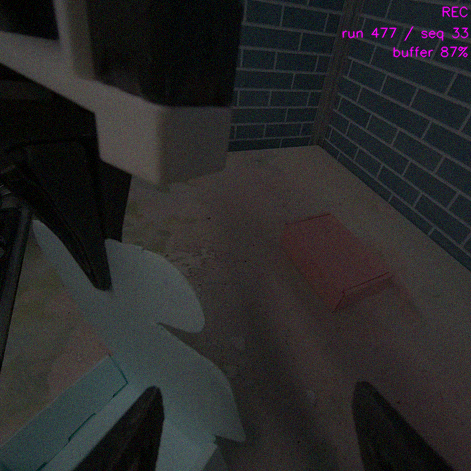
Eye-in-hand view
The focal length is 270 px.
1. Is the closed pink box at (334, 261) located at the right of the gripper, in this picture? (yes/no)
yes
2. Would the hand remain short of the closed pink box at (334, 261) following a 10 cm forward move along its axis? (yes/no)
yes
